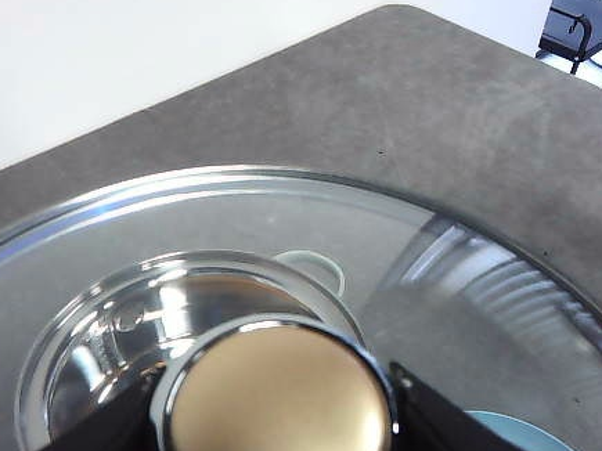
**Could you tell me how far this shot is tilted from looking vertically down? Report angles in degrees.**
47

